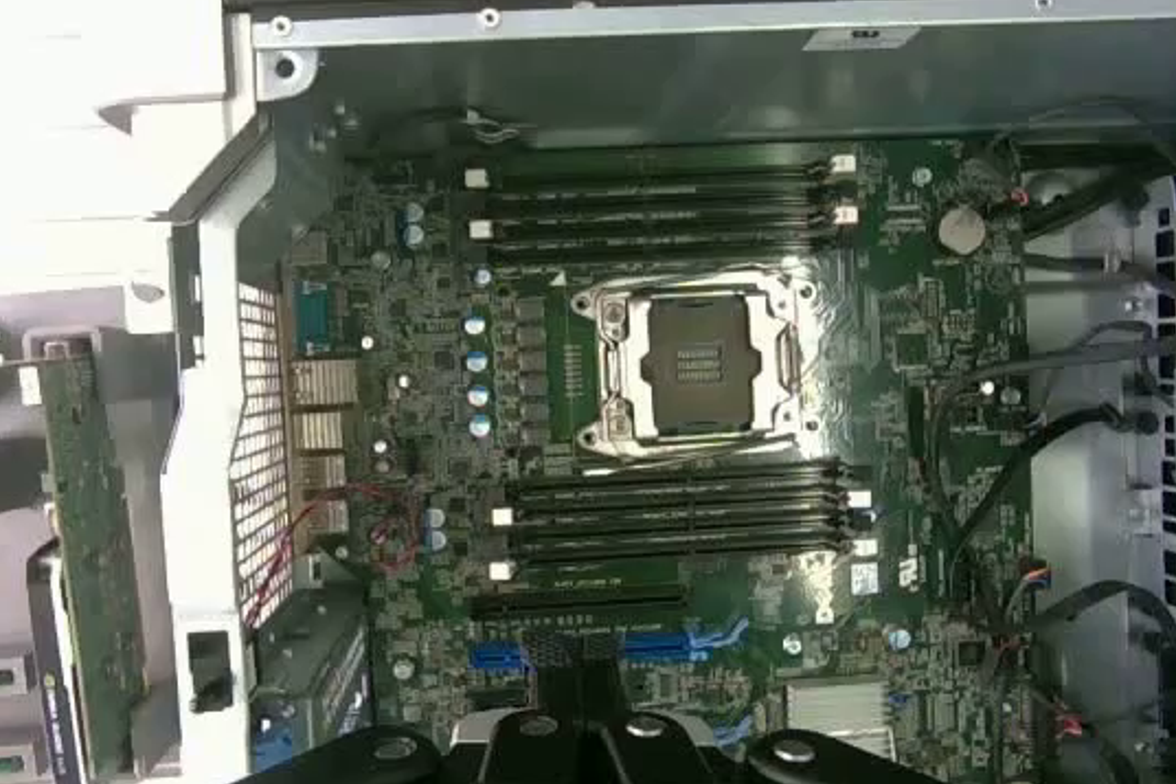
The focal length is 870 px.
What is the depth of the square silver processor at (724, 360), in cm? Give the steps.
Actual size ≈ 9.0 cm
Edges: (601, 370), (813, 354)
Size in pixels = sqrt((813 - 601)^2 + (370 - 354)^2) = 213 px
Depth = focal length * actual size / size in pixels = 870 * 9.0 / 213 = 36.8 cm
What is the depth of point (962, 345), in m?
0.365
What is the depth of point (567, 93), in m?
0.277
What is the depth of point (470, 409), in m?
0.359
